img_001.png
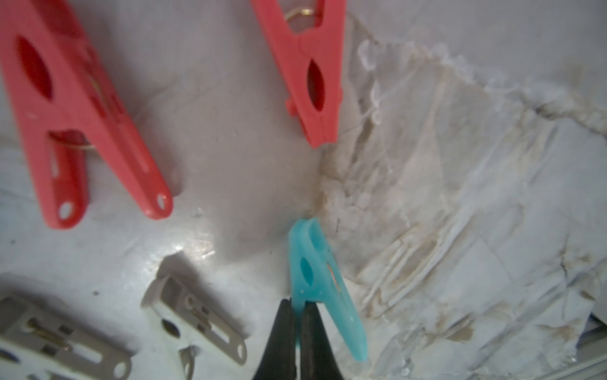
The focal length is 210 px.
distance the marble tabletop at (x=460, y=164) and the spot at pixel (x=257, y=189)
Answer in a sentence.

I get 8.4 centimeters.

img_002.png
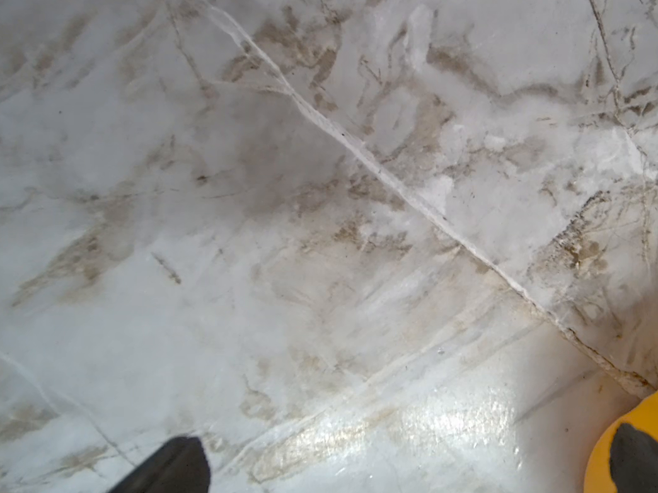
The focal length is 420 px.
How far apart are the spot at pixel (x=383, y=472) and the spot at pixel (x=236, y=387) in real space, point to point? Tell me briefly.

approx 8.2 centimeters

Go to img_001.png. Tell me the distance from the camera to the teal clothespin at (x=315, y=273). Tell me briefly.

About 8.0 centimeters from the camera.

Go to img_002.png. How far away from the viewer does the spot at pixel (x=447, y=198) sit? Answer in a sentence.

It's about 20.3 centimeters away.

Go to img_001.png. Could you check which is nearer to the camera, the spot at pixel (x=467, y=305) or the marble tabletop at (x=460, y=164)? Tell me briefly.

Closer: the marble tabletop at (x=460, y=164)

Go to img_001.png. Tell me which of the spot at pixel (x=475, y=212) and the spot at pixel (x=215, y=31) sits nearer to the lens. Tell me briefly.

The spot at pixel (x=215, y=31), I think.

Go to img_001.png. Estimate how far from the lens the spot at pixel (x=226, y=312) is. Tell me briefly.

About 10.0 centimeters.

